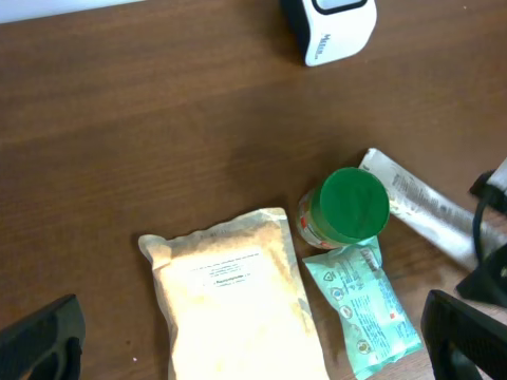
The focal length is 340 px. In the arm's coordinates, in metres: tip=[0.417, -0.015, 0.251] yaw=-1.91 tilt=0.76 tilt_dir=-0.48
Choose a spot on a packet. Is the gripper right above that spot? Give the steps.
Packet: at (229, 288)
Going straight down, the gripper lands at: (219, 299)
Offset right in the image ≈ 0.009 m
Offset up in the image ≈ 0.010 m
Image right, in the arm's axes = (cos(yaw), sin(yaw)) = (cos(-1.91), sin(-1.91)) = (-0.333, -0.943)
Image up, in the arm's axes = (-sin(yaw), cos(yaw)) = (0.943, -0.333)
Move = offset right · image right + offset up · image up = 0.009 · (-0.333, -0.943) + 0.010 · (0.943, -0.333) = (0.006, -0.012) m
Goal = tip + move = (0.417, -0.015) + (0.006, -0.012) = (0.423, -0.027) m
Length of the move = √(0.006² + (-0.012)²) = 0.013 m
Lined up (within 0.02 m)? 0.013 < 0.02, so yes
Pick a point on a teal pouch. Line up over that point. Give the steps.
Teal pouch: at (382, 339)
Going straight down, the gripper lands at: (219, 299)
Offset right in the image ≈ 0.154 m
Offset up in the image ≈ -0.036 m
Image right, in the arm's axes = (cos(yaw), sin(yaw)) = (cos(-1.91), sin(-1.91)) = (-0.333, -0.943)
Image up, in the arm's axes = (-sin(yaw), cos(yaw)) = (0.943, -0.333)
Move = offset right · image right + offset up · image up = 0.154 · (-0.333, -0.943) + (-0.036) · (0.943, -0.333) = (-0.085, -0.133) m
Goal = tip + move = (0.417, -0.015) + (-0.085, -0.133) = (0.332, -0.148) m
Length of the move = √((-0.085)² + (-0.133)²) = 0.158 m
Lined up already (within 0.02 m)? 0.158 ≥ 0.02, so no
